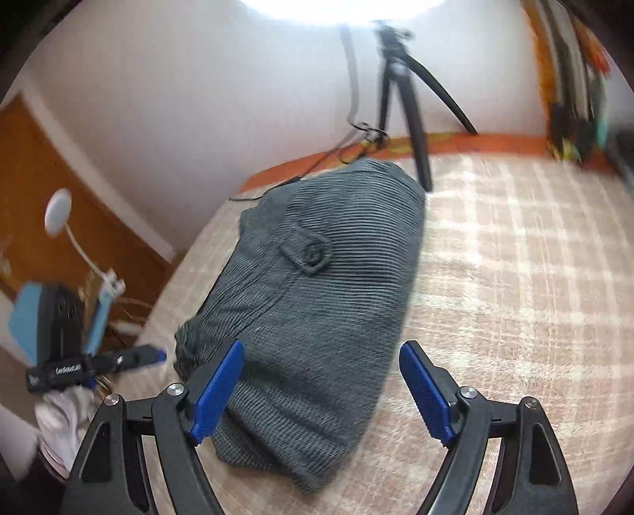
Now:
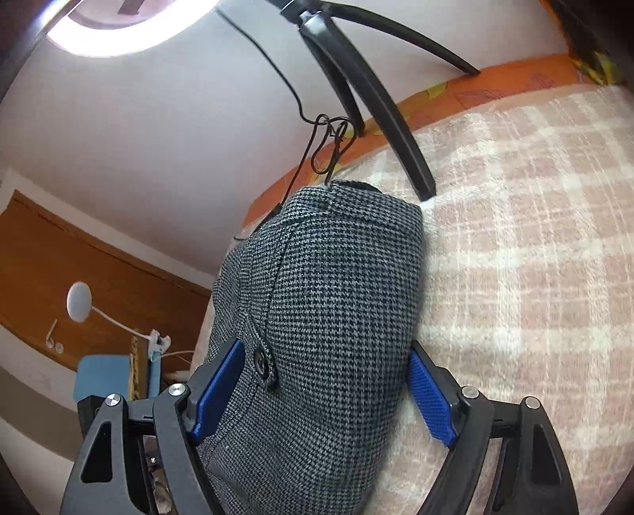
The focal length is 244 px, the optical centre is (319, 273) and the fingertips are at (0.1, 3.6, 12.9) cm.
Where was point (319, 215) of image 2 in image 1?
[382, 173]
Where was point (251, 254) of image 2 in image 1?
[314, 188]
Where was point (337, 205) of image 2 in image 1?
[391, 172]
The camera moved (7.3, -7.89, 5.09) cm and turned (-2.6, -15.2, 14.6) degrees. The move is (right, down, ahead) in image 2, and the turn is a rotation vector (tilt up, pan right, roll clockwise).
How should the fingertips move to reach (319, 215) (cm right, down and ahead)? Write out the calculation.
Same point in image 1: (382, 173)
Lens distortion: small
Corrected for the turn = (382, 173) rotated by (2.6, 15.2, -14.6) degrees = (426, 126)
Parallax in x = 426 − 319 = 107 px
Pixels from centre = 426 − 319 = 107 px
Depth = (focal length × move right − pixels from centre × move ahead) ÷ parallax = (244 × 7.3 − 107 × 5.09) ÷ 107 = (1781.2 − 544.63) ÷ 107 = 1236.57 ÷ 107 = 11.6 cm
Right of the camera = (x − centre x) × depth ÷ focal length = (319 − 319) × 11.6 ÷ 244 = 0.0 cm
Down from the camera = (y − centre y) × depth ÷ focal length = (215 − 273) × 11.6 ÷ 244 = -2.8 cm
From the fingertips = (right, down, depth) − fingertips = (0.0, -2.8, 11.6) − (0.1, 3.6, 12.9) = (-0.1, -6.4, -1.3) cm
Between the fingers? no
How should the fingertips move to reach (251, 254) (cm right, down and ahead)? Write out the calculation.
Same point in image 1: (314, 188)
Lens distortion: small
Corrected for the turn = (314, 188) rotated by (2.6, 15.2, -14.6) degrees = (356, 170)
Parallax in x = 356 − 251 = 105 px
Pixels from centre = 356 − 319 = 37 px
Depth = (focal length × move right − pixels from centre × move ahead) ÷ parallax = (244 × 7.3 − 37 × 5.09) ÷ 105 = (1781.2 − 188.33) ÷ 105 = 1592.87 ÷ 105 = 15.2 cm
Right of the camera = (x − centre x) × depth ÷ focal length = (251 − 319) × 15.2 ÷ 244 = -4.2 cm
Down from the camera = (y − centre y) × depth ÷ focal length = (254 − 273) × 15.2 ÷ 244 = -1.2 cm
From the fingertips = (right, down, depth) − fingertips = (-4.2, -1.2, 15.2) − (0.1, 3.6, 12.9) = (-4.3, -4.8, 2.3) cm
Between the fingers? no
